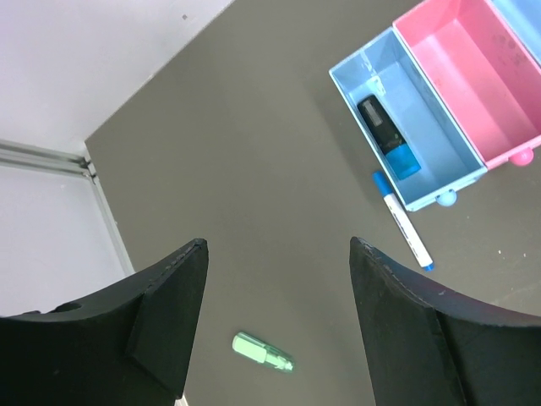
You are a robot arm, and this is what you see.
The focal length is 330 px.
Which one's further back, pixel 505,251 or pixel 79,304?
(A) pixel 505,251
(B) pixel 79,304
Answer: (A) pixel 505,251
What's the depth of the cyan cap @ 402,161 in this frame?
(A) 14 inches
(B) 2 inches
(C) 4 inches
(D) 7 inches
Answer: (A) 14 inches
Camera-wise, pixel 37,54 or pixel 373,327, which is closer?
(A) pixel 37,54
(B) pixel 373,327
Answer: (B) pixel 373,327
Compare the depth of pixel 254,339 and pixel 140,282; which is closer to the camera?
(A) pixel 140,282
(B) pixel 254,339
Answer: (A) pixel 140,282
